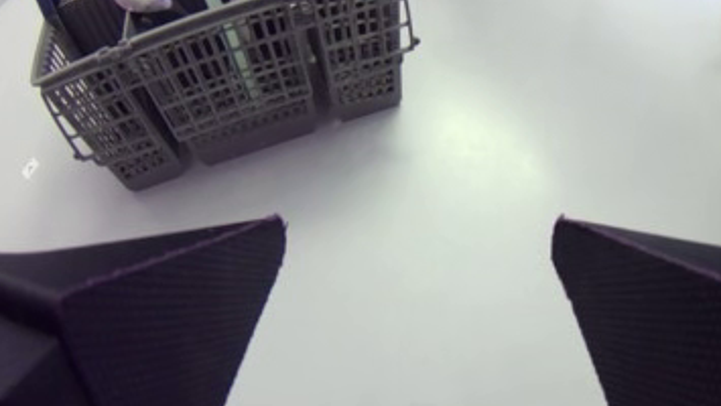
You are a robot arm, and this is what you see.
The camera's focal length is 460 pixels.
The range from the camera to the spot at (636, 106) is 29.0 cm.
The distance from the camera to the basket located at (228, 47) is 22.7 cm.
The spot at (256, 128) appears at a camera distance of 29.0 cm.
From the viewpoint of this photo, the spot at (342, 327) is 24.7 cm away.
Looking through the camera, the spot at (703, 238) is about 23.7 cm away.
